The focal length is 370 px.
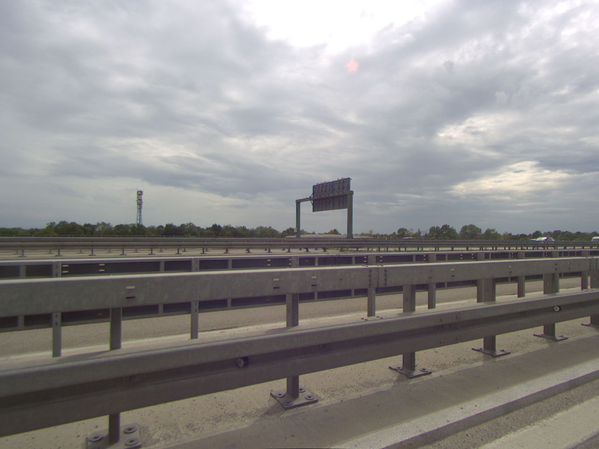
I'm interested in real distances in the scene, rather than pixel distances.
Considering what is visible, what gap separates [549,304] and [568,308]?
1.00 feet

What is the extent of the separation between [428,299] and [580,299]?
2095 millimetres

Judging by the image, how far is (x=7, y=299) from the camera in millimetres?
7589

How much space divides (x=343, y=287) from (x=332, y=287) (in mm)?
144

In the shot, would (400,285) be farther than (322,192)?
No

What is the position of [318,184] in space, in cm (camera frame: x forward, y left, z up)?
(5725, -299, 597)

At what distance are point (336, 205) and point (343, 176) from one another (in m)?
4.07

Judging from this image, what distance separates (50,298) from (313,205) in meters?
51.3

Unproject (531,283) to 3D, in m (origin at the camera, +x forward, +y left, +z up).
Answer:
(10.73, -6.88, -1.68)

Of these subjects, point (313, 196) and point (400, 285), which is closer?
point (400, 285)

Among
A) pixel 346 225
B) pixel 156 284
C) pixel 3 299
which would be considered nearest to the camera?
pixel 3 299

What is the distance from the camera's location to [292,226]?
62.1 metres

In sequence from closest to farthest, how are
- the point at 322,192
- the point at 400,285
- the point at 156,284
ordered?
1. the point at 400,285
2. the point at 156,284
3. the point at 322,192

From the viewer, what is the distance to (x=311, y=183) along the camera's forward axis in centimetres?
5875

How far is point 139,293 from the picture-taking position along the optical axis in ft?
27.3

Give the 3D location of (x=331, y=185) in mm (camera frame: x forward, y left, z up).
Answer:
(54119, -4822, 5612)

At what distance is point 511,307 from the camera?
3.88 m

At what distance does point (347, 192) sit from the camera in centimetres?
4948

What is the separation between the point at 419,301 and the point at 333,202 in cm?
4593

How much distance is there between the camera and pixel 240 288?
364 inches

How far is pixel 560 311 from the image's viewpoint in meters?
4.38

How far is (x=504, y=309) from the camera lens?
3.87m
